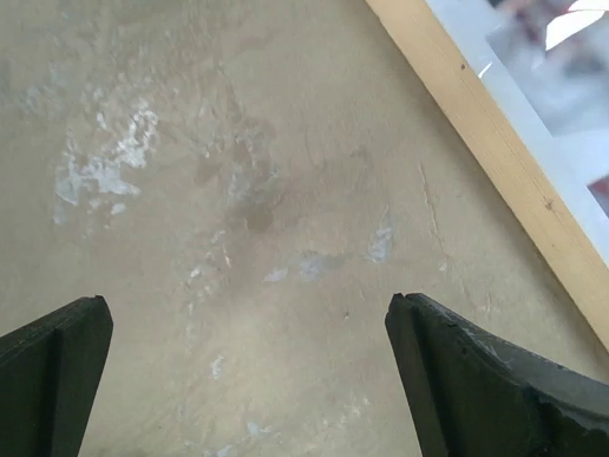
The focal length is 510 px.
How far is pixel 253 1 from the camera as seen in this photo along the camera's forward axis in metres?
0.25

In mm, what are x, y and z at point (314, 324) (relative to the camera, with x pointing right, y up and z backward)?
(5, -49, -264)

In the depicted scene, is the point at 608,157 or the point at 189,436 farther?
the point at 189,436

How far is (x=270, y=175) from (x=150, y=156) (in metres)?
0.06

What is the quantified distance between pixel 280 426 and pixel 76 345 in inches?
6.80

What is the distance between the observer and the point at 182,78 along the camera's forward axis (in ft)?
0.83

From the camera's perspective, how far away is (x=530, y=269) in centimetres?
26.0

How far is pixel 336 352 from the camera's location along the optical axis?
0.27 meters

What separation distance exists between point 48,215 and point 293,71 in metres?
0.15

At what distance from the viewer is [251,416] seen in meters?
0.27

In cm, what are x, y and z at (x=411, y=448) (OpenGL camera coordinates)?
(5.6, -11.5, -26.9)

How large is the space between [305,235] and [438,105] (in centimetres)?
9.2

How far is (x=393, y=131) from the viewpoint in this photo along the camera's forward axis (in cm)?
25.5

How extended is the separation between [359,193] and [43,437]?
18.5 centimetres

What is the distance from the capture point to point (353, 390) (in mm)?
267

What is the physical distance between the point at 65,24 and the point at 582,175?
0.891 ft

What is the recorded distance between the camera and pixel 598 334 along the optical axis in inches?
10.24

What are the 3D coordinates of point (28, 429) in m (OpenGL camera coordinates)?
(-0.055, -0.040, -0.099)

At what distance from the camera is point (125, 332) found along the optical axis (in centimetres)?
26.7
